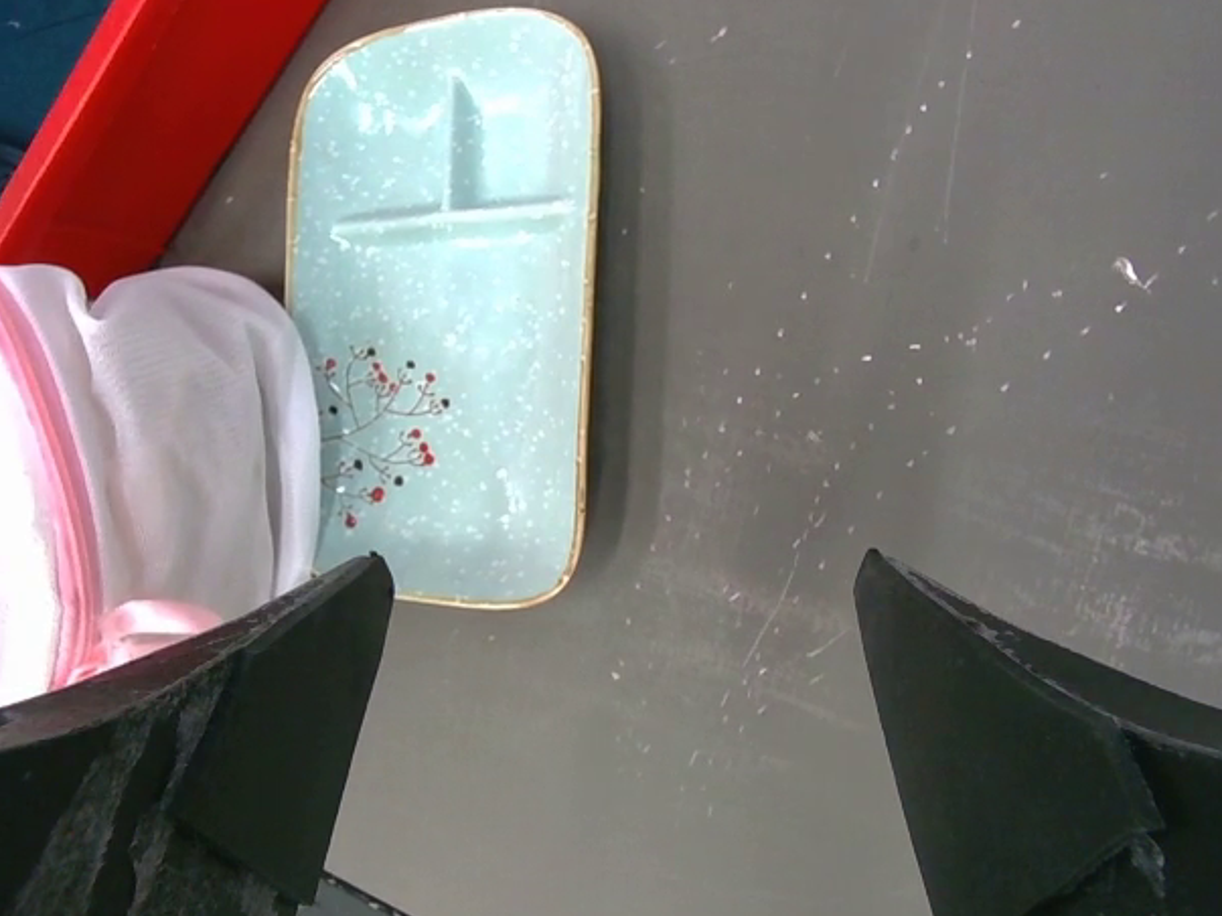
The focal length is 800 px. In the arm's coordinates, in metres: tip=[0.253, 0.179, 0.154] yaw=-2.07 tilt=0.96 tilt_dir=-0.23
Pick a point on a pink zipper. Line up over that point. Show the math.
Pink zipper: at (19, 345)
Where the gripper would land: (771, 537)
Offset right in the picture ≈ -0.197 m
Offset up in the picture ≈ 0.058 m
Picture right, in the arm's axes = (cos(yaw), sin(yaw)) = (cos(-2.07), sin(-2.07)) = (-0.479, -0.878)
Picture up, in the arm's axes = (-sin(yaw), cos(yaw)) = (0.878, -0.479)
Move = offset right × picture right + offset up × picture up = -0.197 × (-0.479, -0.878) + 0.058 × (0.878, -0.479) = (0.145, 0.145) m
Goal = tip + move = (0.253, 0.179) + (0.145, 0.145) = (0.398, 0.324) m
Distance to move = √(0.145² + 0.145²) = 0.205 m
Lined up already (within 0.02 m)? 0.205 ≥ 0.02, so no
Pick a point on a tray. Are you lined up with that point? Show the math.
Tray: at (442, 215)
Where the gripper would land: (771, 537)
Offset right in the picture ≈ -0.122 m
Offset up in the picture ≈ 0.122 m
Picture right, in the arm's axes = (cos(yaw), sin(yaw)) = (cos(-2.07), sin(-2.07)) = (-0.479, -0.878)
Picture up, in the arm's axes = (-sin(yaw), cos(yaw)) = (0.878, -0.479)
Move = offset right × picture right + offset up × picture up = -0.122 × (-0.479, -0.878) + 0.122 × (0.878, -0.479) = (0.166, 0.049) m
Goal = tip + move = (0.253, 0.179) + (0.166, 0.049) = (0.419, 0.228) m
Distance to move = √(0.166² + 0.049²) = 0.173 m
Lined up (within 0.02 m)? 0.173 ≥ 0.02, so no
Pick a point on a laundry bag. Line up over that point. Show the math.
Laundry bag: at (159, 412)
Where the gripper would land: (771, 537)
Offset right in the picture ≈ -0.189 m
Offset up in the picture ≈ 0.042 m
Picture right, in the arm's axes = (cos(yaw), sin(yaw)) = (cos(-2.07), sin(-2.07)) = (-0.479, -0.878)
Picture up, in the arm's axes = (-sin(yaw), cos(yaw)) = (0.878, -0.479)
Move = offset right × picture right + offset up × picture up = -0.189 × (-0.479, -0.878) + 0.042 × (0.878, -0.479) = (0.127, 0.146) m
Goal = tip + move = (0.253, 0.179) + (0.127, 0.146) = (0.380, 0.325) m
Distance to move = √(0.127² + 0.146²) = 0.194 m
Lined up already (within 0.02 m)? 0.194 ≥ 0.02, so no
